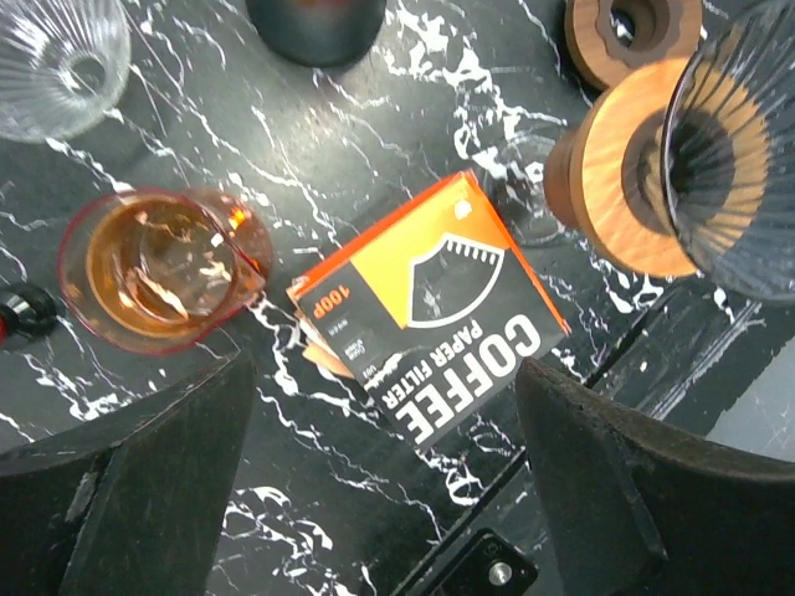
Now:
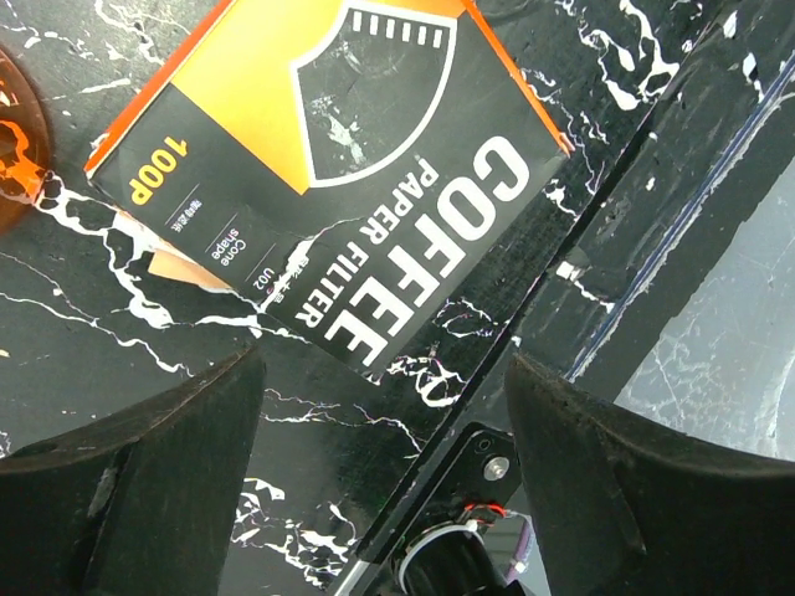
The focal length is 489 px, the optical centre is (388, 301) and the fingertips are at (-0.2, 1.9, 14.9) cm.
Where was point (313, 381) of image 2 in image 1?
[374, 457]
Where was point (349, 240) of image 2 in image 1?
[422, 359]
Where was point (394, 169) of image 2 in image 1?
[456, 324]
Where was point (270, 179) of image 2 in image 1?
[386, 316]
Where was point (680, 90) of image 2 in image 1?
[665, 305]
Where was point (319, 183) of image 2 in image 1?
[413, 324]
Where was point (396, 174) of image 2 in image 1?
[457, 326]
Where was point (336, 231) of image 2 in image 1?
[416, 352]
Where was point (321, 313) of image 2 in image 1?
[397, 400]
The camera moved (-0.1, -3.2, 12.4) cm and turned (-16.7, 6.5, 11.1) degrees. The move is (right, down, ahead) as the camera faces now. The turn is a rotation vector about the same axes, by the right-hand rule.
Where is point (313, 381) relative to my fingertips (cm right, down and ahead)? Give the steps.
Same point in image 1: (374, 457)
Lens distortion: small
With the camera's turn undone = (374, 457) rotated by (16.7, -6.5, -11.1) degrees = (336, 316)
Parallax in y = 316 − 381 = -65 px
Pixels from centre = 316 − 301 = 15 px
Depth = (focal length × move down − pixels from centre × move ahead) ÷ parallax = (489 × (-3.2) − 15 × 12.4) ÷ (-65) = (-1564.8 − 186) ÷ (-65) = -1750.8 ÷ (-65) = 26.9 cm
Right of the camera = (x − centre x) × depth ÷ focal length = (313 − 388) × 26.9 ÷ 489 = -4.1 cm
Down from the camera = (y − centre y) × depth ÷ focal length = (381 − 301) × 26.9 ÷ 489 = 4.4 cm
Offset = (right, down, depth) − fingertips = (-4.1, 4.4, 26.9) − (-0.2, 1.9, 14.9) = (-3.9, 2.5, 12.0) cm
Between the fingers? no
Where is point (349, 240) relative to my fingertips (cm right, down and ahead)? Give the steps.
Same point in image 1: (422, 359)
Lens distortion: small
With the camera's turn undone = (422, 359) rotated by (16.7, -6.5, -11.1) degrees = (363, 214)
Parallax in y = 214 − 240 = -26 px
Pixels from centre = 214 − 301 = -87 px
Depth = (focal length × move down − pixels from centre × move ahead) ÷ parallax = (489 × (-3.2) − (-87) × 12.4) ÷ (-26) = (-1564.8 − (-1078.8)) ÷ (-26) = -486 ÷ (-26) = 18.7 cm
Right of the camera = (x − centre x) × depth ÷ focal length = (349 − 388) × 18.7 ÷ 489 = -1.5 cm
Down from the camera = (y − centre y) × depth ÷ focal length = (240 − 301) × 18.7 ÷ 489 = -2.3 cm
Offset = (right, down, depth) − fingertips = (-1.5, -2.3, 18.7) − (-0.2, 1.9, 14.9) = (-1.3, -4.2, 3.8) cm
Between the fingers? no
